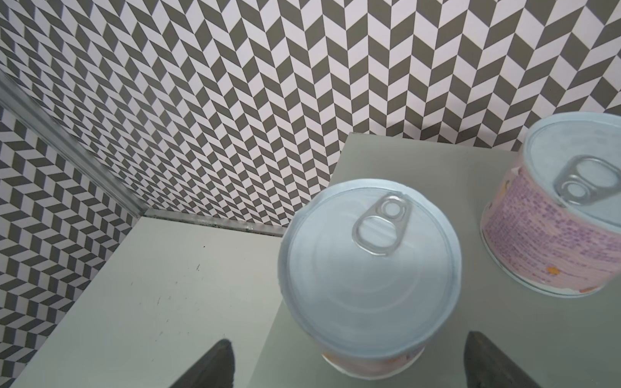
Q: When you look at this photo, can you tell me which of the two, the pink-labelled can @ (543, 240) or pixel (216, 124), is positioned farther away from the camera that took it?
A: pixel (216, 124)
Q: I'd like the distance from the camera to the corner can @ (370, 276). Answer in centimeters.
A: roughly 9.9 centimeters
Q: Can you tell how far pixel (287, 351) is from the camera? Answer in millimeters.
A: roughly 140 millimeters
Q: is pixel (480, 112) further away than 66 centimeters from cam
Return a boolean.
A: false
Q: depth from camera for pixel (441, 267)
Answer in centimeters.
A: roughly 9.7 centimeters
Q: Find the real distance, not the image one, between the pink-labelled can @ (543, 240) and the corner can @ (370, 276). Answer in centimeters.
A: roughly 8.6 centimeters
